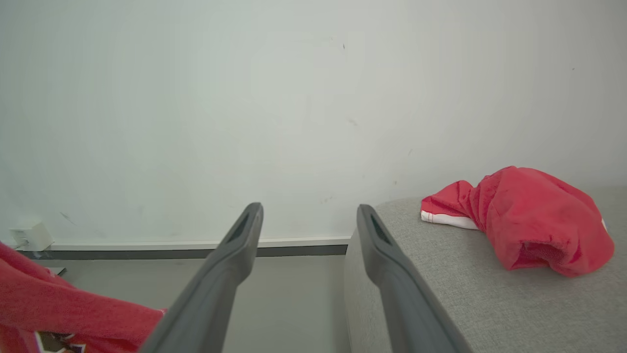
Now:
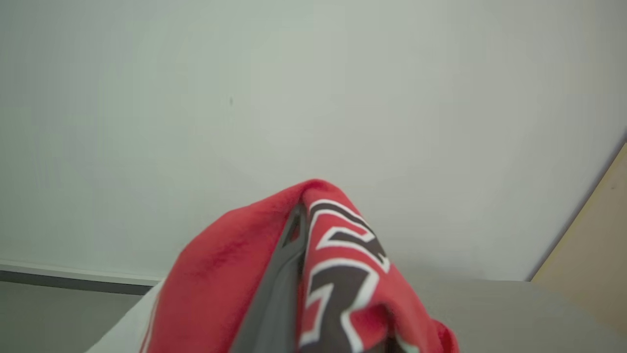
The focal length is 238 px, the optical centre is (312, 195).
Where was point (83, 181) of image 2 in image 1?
[217, 161]
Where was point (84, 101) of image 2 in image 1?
[203, 87]
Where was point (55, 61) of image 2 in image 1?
[172, 58]
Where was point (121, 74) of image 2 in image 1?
[226, 52]
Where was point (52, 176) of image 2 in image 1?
[194, 163]
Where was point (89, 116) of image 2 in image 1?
[210, 100]
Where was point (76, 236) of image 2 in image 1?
[221, 211]
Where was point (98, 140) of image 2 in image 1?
[221, 121]
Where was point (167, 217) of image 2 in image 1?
[289, 178]
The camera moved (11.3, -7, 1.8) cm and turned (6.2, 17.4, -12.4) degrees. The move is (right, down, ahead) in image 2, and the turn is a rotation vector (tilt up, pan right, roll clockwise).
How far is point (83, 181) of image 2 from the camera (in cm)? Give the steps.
In image 1: (217, 161)
Lens distortion: too large to triangulate
Depth by eye ≈ 53.9 cm
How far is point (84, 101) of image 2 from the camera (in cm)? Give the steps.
In image 1: (203, 87)
Lens distortion: too large to triangulate
Depth by eye ≈ 48.0 cm
